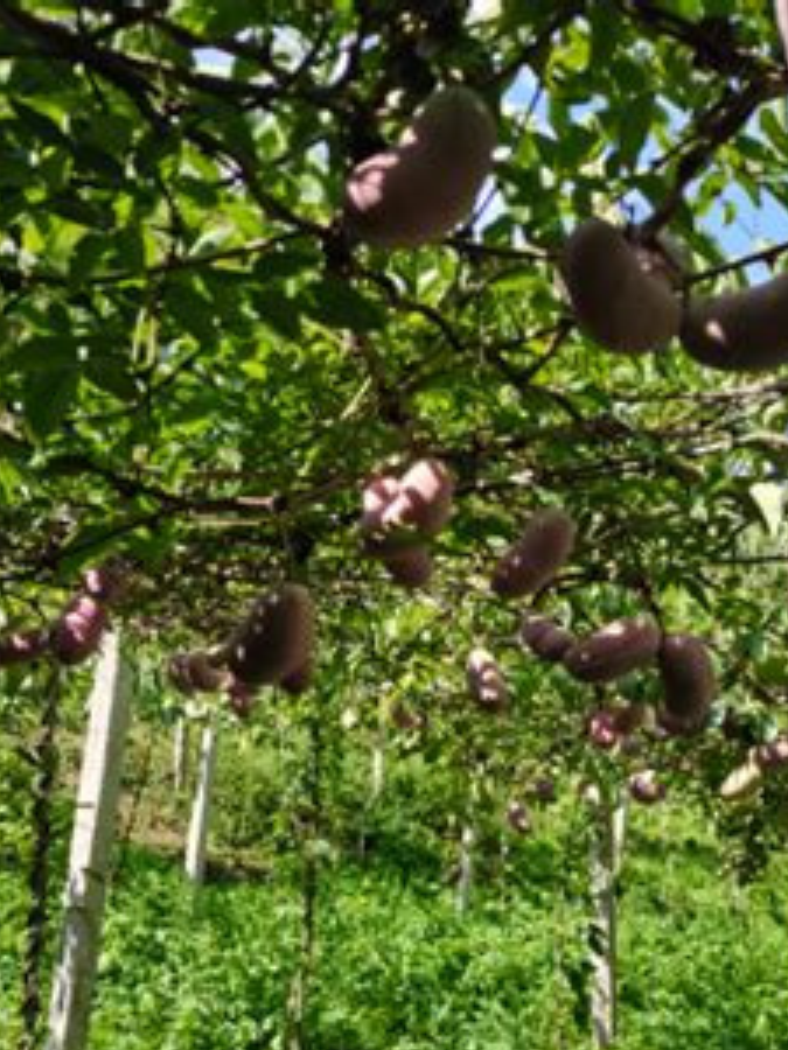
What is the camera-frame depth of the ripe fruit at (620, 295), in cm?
91.0
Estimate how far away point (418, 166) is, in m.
0.861
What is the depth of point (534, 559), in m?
1.631
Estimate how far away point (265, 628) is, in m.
1.648
